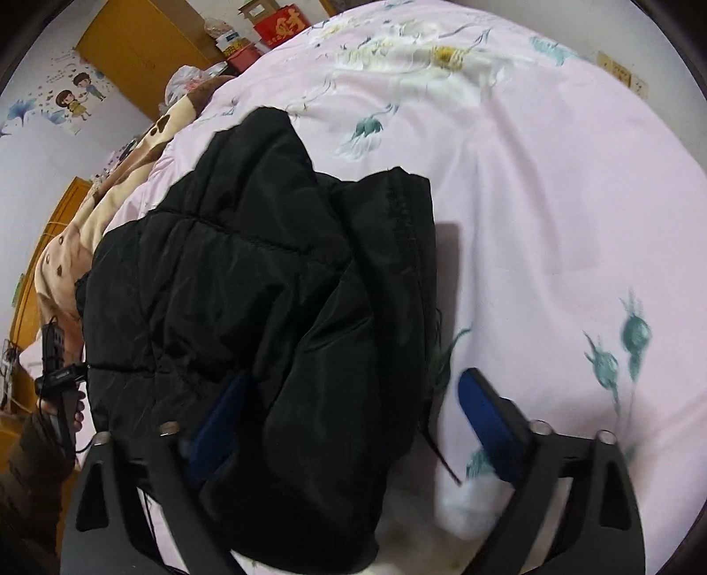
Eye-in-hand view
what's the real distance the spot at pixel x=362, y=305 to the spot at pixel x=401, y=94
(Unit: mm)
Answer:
235 mm
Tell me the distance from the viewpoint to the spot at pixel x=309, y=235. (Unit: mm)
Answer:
102 mm
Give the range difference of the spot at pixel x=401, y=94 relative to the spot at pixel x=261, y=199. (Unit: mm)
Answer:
105 mm
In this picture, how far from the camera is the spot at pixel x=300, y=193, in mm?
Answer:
104 mm
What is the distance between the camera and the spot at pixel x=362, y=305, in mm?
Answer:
98 mm
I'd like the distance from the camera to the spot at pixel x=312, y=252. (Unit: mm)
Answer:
102 mm
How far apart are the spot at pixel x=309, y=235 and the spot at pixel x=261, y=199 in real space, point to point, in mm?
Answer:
29 mm
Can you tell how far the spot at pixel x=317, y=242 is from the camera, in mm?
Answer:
102 mm
